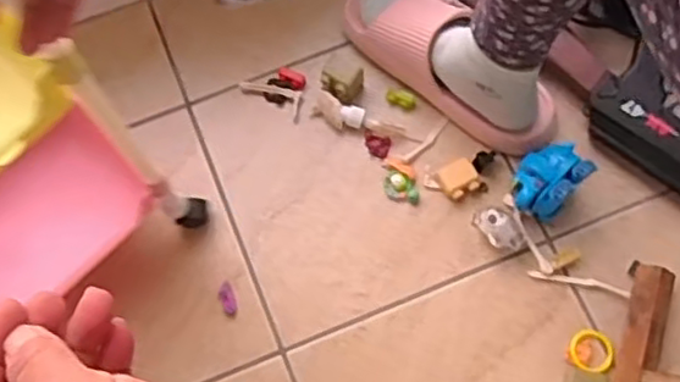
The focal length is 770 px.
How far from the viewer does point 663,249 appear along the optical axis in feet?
2.668

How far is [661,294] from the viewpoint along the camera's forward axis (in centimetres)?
76.7

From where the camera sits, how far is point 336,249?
0.825 meters

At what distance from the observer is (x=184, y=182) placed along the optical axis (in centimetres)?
85.5

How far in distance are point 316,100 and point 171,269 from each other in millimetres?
246

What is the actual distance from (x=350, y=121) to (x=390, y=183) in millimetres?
86

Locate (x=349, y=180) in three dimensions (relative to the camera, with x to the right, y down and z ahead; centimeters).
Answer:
(1.1, -1.2, 84.9)

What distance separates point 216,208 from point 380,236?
180 millimetres

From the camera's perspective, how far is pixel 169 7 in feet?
3.050

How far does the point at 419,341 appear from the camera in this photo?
2.590 feet

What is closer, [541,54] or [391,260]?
[541,54]

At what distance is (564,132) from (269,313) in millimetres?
375

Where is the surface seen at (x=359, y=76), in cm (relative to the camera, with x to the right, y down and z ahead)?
(2.1, -12.6, 84.7)

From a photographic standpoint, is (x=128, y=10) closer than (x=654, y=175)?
No

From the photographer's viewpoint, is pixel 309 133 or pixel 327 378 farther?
pixel 309 133

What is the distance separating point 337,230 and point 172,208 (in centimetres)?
17.6

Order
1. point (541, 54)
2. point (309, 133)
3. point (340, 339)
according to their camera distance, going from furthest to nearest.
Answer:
point (309, 133), point (340, 339), point (541, 54)

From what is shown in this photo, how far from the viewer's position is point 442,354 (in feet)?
2.576

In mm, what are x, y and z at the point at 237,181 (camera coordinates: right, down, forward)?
(-114, -11, 855)

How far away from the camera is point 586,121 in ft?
2.770

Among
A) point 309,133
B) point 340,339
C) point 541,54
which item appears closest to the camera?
point 541,54

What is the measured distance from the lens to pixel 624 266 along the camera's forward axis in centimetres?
80.6

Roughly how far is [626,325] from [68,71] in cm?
58.2
